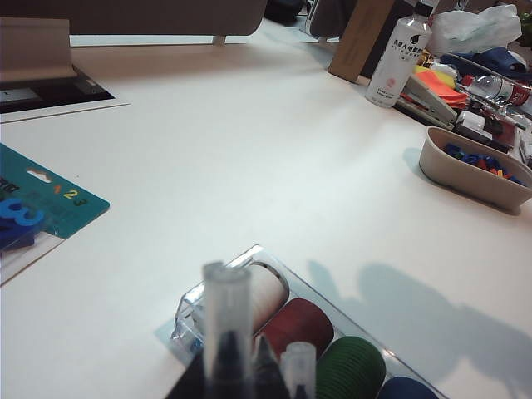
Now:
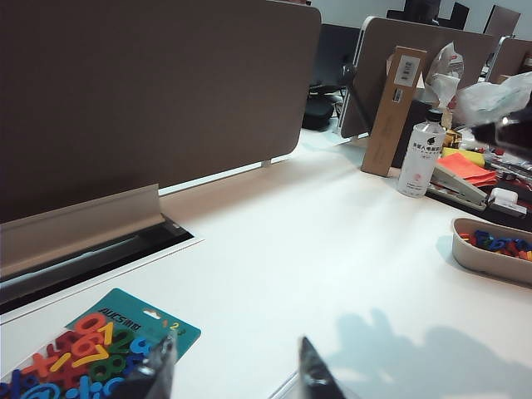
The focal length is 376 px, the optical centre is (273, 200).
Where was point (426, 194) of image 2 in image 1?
[395, 106]
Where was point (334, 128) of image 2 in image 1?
[302, 25]
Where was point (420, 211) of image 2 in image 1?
[387, 121]
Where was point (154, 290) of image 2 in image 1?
[46, 149]
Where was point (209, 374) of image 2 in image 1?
[114, 256]
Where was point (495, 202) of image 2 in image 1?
[462, 124]
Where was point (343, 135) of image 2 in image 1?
[312, 32]
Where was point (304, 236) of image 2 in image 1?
[258, 123]
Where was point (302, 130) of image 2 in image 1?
[264, 19]
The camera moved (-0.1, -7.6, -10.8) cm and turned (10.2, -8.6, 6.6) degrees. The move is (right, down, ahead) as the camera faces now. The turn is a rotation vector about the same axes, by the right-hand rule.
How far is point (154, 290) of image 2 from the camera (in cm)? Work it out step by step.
In image 1: (46, 149)
Lens distortion: small
Corrected for the turn = (46, 149) rotated by (-10.2, 8.6, -6.6) degrees = (117, 239)
Parallax in y = 239 - 290 = -51 px
Pixels from centre = 239 - 200 = 39 px
Depth = (focal length * move down - pixels from centre * move ahead) / parallax = (376 * (-7.6) - 39 * (-10.8)) / (-51) = (-2857.6 - (-421.2)) / (-51) = -2436.4 / (-51) = 47.8 cm
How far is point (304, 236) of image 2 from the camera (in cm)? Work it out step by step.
In image 1: (258, 123)
Lens distortion: small
Corrected for the turn = (258, 123) rotated by (-10.2, 8.6, -6.6) degrees = (310, 190)
Parallax in y = 190 - 236 = -46 px
Pixels from centre = 190 - 200 = -10 px
Depth = (focal length * move down - pixels from centre * move ahead) / parallax = (376 * (-7.6) - (-10) * (-10.8)) / (-46) = (-2857.6 - 108) / (-46) = -2965.6 / (-46) = 64.5 cm
